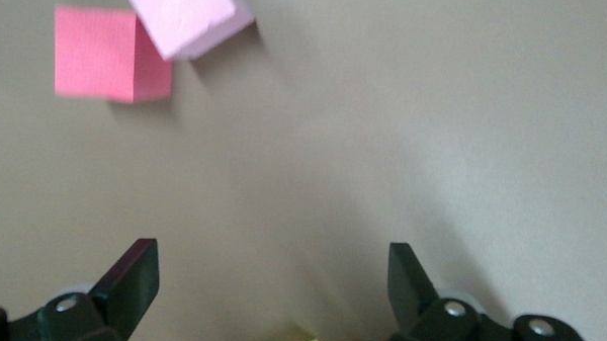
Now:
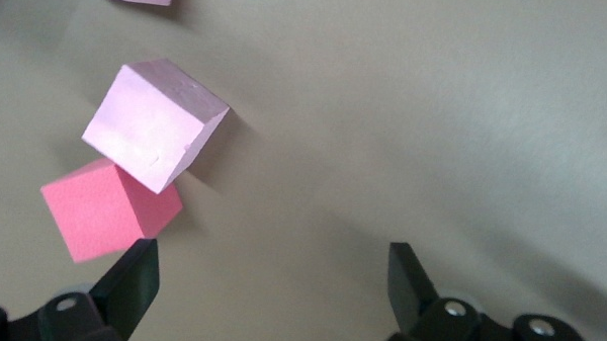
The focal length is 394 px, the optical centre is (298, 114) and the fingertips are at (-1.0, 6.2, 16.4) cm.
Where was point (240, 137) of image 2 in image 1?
[252, 50]
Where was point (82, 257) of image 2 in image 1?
[64, 91]
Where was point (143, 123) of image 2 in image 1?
out of view
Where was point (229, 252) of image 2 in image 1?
[194, 152]
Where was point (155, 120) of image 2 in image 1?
out of view
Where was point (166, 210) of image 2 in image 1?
[157, 85]
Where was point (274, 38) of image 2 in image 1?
out of view
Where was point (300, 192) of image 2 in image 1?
[285, 122]
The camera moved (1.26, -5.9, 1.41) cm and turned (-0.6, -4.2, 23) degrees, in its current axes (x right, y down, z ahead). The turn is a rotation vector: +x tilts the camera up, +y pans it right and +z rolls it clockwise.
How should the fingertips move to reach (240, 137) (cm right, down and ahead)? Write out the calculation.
In image 1: (252, 50)
Lens distortion: small
Without the rotation = (252, 50) rotated by (0.6, 4.2, -23) degrees = (258, 64)
Shift in y = 64 − 137 = -73 px
Pixels from centre = 64 − 114 = -50 px
Depth = (focal length × move down − pixels from centre × move ahead) / shift = (394 × (-5.9) − (-50) × 1.41) / (-73) = (-2324.6 − (-70.5)) / (-73) = -2254.1 / (-73) = 30.9 cm
Right of the camera = (x − centre x) × depth / focal length = (240 − 298) × 30.9 / 394 = -4.5 cm
Down from the camera = (y − centre y) × depth / focal length = (137 − 114) × 30.9 / 394 = 1.8 cm
Offset = (right, down, depth) − fingertips = (-4.5, 1.8, 30.9) − (-1.0, 6.2, 16.4) = (-3.5, -4.4, 14.5) cm
If I closed now, would that point be between the fingertips? no
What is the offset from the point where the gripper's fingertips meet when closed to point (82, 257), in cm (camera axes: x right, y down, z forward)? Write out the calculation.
In image 1: (64, 91)
Lens distortion: small
Without the rotation = (64, 91) rotated by (0.6, 4.2, -23) degrees = (109, 172)
Shift in y = 172 − 257 = -85 px
Pixels from centre = 172 − 114 = 58 px
Depth = (focal length × move down − pixels from centre × move ahead) / shift = (394 × (-5.9) − 58 × 1.41) / (-85) = (-2324.6 − 81.78) / (-85) = -2406.38 / (-85) = 28.3 cm
Right of the camera ≈ -15.8 cm
Down from the camera ≈ 10.4 cm
Offset = (right, down, depth) − fingertips = (-15.8, 10.4, 28.3) − (-1.0, 6.2, 16.4) = (-14.8, 4.2, 11.9) cm
If I closed now, would that point be between the fingertips? no
